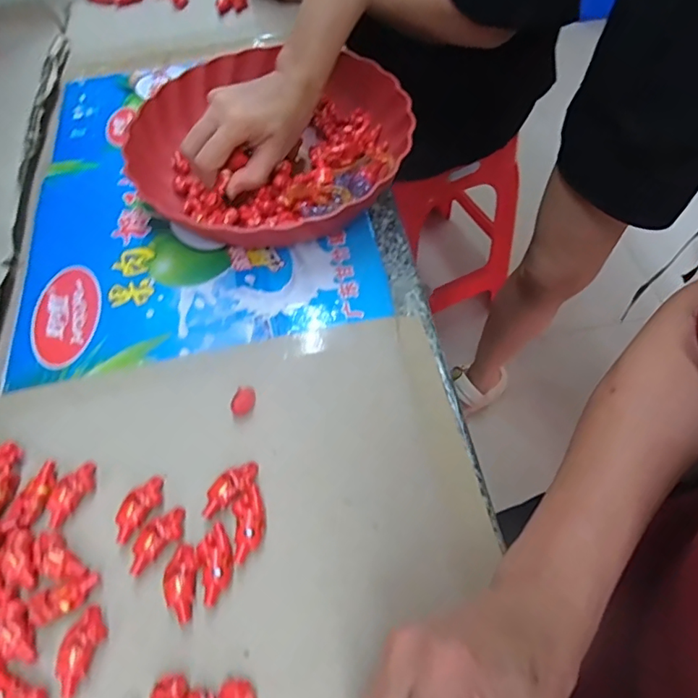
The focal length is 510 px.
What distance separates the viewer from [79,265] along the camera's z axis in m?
0.429

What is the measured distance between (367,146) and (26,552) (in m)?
0.408

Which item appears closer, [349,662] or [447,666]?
[447,666]

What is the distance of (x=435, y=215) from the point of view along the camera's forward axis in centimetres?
141.5

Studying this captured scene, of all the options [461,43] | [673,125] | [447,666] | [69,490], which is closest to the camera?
[447,666]

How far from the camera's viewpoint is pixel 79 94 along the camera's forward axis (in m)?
0.555

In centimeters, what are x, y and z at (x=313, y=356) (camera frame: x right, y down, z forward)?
(-2.6, 0.6, 37.0)

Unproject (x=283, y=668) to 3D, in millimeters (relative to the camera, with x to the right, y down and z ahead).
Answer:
(-35, 169, 268)

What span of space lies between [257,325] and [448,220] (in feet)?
3.659

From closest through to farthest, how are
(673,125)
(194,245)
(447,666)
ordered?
(447,666) → (194,245) → (673,125)

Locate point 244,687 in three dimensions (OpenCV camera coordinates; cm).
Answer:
(-5.4, 17.3, 25.9)

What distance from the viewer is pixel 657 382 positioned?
30.5cm

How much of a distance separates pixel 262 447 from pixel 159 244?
0.212 m

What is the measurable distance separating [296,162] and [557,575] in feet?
1.325

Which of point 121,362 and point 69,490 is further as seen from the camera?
point 121,362

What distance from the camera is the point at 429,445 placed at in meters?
0.337

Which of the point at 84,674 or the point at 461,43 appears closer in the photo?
the point at 84,674

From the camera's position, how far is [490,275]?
1.152 metres

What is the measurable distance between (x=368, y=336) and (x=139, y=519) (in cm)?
19.5

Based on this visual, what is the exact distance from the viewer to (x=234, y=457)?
334 millimetres

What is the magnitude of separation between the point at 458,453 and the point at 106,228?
0.358 meters

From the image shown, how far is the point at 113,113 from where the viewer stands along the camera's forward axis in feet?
1.742

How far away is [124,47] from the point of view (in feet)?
2.059
